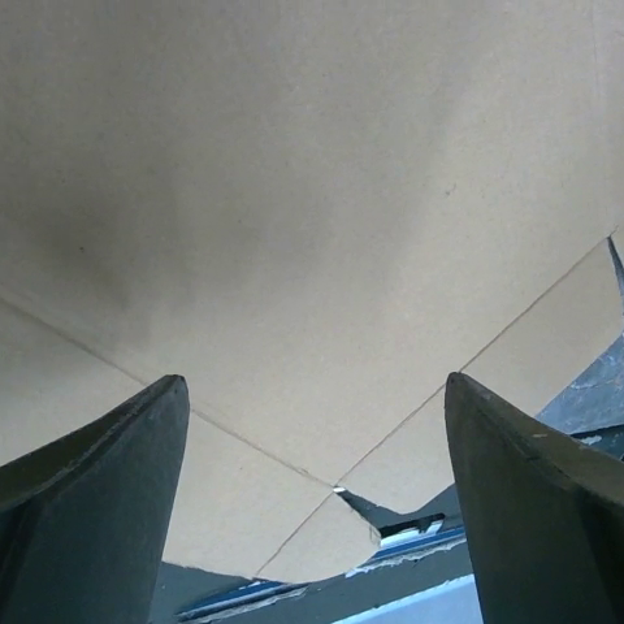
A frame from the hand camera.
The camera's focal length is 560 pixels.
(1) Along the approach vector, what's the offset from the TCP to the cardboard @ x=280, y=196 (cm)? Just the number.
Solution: 5.8
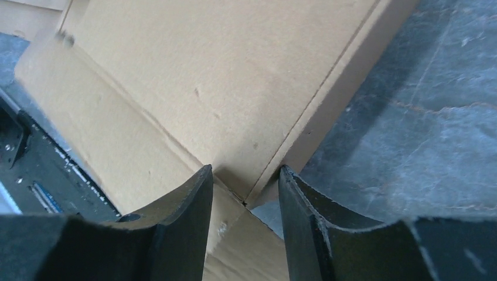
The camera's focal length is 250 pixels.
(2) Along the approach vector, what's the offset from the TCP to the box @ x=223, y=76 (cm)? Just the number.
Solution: 4.9
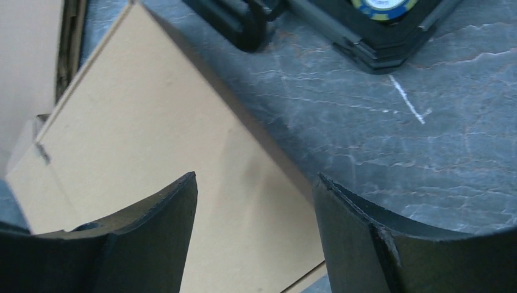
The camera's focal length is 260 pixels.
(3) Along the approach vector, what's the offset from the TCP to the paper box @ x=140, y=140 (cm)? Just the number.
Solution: 6.1
